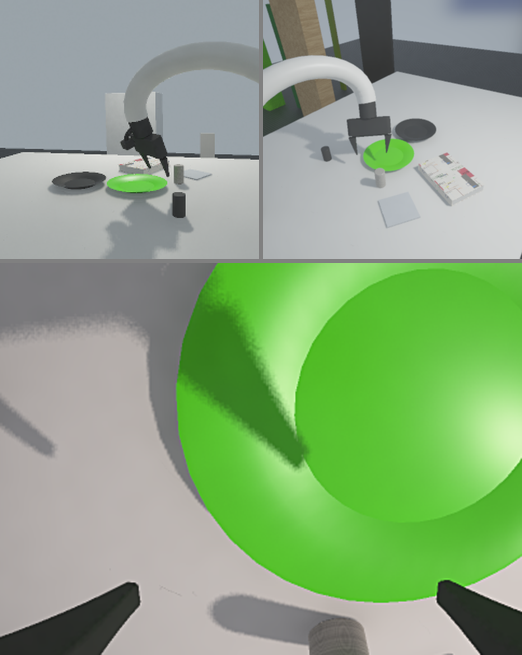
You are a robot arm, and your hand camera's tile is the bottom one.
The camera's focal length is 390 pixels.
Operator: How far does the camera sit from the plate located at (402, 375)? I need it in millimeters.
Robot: about 139 millimeters
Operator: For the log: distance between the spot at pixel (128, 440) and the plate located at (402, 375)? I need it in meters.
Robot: about 0.12 meters
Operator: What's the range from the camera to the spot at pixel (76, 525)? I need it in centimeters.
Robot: about 19 centimeters
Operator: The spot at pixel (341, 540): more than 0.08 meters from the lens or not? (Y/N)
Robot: Y
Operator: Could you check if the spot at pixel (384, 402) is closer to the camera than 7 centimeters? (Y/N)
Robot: N
